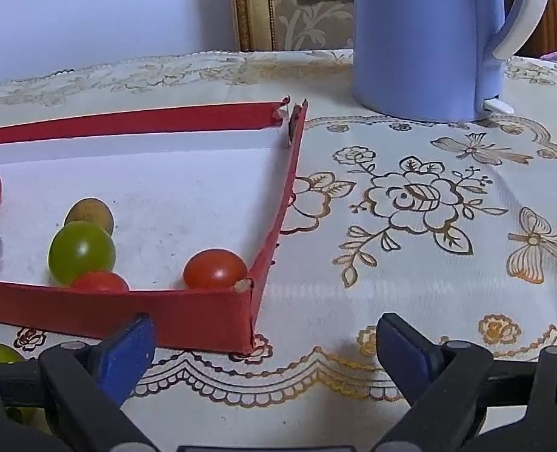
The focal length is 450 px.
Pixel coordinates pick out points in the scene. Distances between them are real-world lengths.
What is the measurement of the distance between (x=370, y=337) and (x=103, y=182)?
0.701 feet

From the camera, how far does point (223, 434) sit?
0.470 feet

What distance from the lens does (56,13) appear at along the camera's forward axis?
2.699 ft

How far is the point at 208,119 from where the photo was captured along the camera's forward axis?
1.030ft

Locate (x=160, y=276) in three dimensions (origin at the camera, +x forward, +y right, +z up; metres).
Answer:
(0.215, -0.057, -0.025)

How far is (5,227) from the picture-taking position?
0.26 metres

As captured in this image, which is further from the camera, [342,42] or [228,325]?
[342,42]

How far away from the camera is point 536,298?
0.598ft

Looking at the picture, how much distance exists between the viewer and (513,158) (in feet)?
0.97

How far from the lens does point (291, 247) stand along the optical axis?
23.1 cm

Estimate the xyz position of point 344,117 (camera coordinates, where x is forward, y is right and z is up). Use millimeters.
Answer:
(374, 56, 91)

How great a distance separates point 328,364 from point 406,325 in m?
0.06

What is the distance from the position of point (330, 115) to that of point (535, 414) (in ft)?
1.12

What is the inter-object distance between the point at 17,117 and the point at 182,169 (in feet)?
1.02

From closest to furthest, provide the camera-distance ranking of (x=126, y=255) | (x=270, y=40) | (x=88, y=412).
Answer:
(x=88, y=412)
(x=126, y=255)
(x=270, y=40)

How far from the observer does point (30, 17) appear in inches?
32.11

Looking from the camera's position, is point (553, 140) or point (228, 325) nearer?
point (228, 325)

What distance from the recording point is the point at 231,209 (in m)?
0.26

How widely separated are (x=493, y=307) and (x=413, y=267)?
0.04m

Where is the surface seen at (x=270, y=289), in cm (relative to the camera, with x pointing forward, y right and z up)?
(20.6, -0.4, -2.9)

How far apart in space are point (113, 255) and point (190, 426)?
93mm

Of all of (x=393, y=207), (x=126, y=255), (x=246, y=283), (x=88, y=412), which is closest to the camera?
(x=88, y=412)

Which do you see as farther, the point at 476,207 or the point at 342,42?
the point at 342,42
